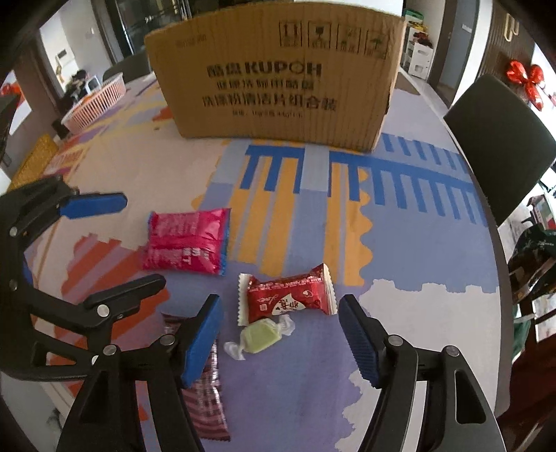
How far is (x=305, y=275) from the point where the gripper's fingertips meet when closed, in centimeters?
2.0

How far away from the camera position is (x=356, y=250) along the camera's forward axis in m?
0.157

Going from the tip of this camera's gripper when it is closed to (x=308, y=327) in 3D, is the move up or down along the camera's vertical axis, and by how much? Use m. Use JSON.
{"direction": "down", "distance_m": 0.023}

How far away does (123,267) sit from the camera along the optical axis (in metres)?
0.162

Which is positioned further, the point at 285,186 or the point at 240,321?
the point at 285,186

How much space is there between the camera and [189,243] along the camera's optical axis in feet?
0.494

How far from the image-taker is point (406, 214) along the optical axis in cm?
16.8

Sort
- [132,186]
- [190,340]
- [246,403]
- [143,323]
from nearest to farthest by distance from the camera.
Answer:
1. [190,340]
2. [246,403]
3. [143,323]
4. [132,186]

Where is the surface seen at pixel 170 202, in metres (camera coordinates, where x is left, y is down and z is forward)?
(0.110, -0.036, 0.190)

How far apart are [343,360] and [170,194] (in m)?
0.213

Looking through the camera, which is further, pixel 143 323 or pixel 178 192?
pixel 178 192

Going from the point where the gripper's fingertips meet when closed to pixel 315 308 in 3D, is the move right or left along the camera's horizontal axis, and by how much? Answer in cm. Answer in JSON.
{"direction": "right", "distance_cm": 2.0}

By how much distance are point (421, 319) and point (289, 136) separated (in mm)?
210

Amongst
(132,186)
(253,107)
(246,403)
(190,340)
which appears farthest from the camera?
(132,186)

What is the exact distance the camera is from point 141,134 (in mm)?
264

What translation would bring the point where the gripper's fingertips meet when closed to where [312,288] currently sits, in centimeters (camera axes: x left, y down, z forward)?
(-1.8, -0.7, -0.1)

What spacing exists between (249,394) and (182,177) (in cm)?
21.0

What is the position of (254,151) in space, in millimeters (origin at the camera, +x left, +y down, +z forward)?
(28, -93, 212)

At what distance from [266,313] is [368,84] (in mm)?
189

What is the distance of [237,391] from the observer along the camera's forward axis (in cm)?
11.6

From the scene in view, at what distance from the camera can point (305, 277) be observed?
13.3 centimetres

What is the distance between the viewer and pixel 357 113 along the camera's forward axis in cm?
16.0

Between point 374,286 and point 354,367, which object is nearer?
point 354,367

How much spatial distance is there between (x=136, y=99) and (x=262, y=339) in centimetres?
59.8

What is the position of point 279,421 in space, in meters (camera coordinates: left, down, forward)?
(0.001, 0.122, 0.105)

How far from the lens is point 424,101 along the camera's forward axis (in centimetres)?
27.3

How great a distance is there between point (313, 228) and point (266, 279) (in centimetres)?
5.4
